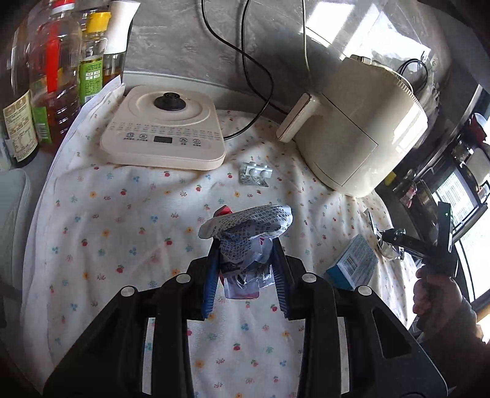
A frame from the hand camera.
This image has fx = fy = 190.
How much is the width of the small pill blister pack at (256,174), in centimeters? 3.1
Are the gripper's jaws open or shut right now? They are partly open, with a crumpled item held between them.
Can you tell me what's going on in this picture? A black gripper is holding a crumpled, patterned wrapper-like item above a cloth with small floral spots, with a white kettle-like appliance, a flat white device with a dark knob and some bottles behind it, and a hand holding another black device at the right.
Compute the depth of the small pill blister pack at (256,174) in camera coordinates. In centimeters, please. 25.8
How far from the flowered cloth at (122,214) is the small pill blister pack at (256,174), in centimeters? 17.6
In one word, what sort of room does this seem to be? Kitchen
